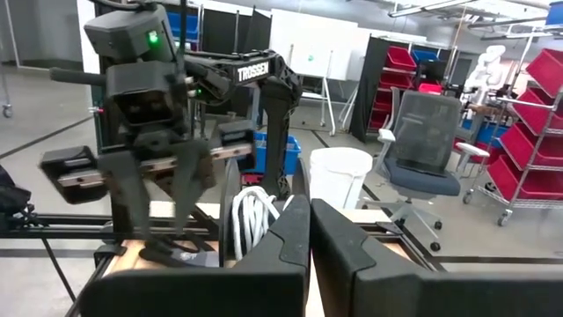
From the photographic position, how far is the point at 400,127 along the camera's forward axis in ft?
7.71

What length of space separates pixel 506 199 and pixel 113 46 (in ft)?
11.06

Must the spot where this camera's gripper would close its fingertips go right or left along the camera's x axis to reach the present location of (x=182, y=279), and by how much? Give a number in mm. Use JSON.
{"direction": "left", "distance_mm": 23}

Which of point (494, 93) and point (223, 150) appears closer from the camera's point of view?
point (223, 150)

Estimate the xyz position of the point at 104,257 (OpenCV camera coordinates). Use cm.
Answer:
(-39.0, 21.2, 61.8)

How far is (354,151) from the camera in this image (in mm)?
2058

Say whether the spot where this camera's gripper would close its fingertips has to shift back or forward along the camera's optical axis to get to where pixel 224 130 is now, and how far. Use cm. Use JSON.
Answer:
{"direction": "forward", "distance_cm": 15.7}

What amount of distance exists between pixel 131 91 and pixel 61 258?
186.1cm

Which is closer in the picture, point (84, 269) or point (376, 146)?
point (84, 269)

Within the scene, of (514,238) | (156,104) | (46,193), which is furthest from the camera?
(514,238)

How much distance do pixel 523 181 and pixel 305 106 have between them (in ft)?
12.40

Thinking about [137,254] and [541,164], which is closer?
[137,254]

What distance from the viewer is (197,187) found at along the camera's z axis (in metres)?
0.26

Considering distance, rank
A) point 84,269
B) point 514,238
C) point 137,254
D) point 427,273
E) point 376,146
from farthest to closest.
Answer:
point 376,146
point 514,238
point 84,269
point 137,254
point 427,273

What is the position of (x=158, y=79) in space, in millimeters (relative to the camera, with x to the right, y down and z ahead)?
(-100, -65, 229)

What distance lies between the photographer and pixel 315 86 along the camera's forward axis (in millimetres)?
5280

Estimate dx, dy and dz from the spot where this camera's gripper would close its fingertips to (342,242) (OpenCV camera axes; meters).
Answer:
(0.004, 0.002, -0.039)

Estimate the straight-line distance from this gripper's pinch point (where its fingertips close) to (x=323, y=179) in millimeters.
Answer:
1816

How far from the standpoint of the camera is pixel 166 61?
28.2 cm

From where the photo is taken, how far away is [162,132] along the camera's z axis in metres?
0.25

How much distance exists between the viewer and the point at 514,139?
268.2cm

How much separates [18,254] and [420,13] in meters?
6.10

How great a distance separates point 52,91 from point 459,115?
613.3 centimetres

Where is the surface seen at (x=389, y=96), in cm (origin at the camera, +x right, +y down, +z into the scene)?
(173.1, -103.7, 461.8)

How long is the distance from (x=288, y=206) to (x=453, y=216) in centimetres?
313.5

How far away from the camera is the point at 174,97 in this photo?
0.24 meters

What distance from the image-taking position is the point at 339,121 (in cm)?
526.8
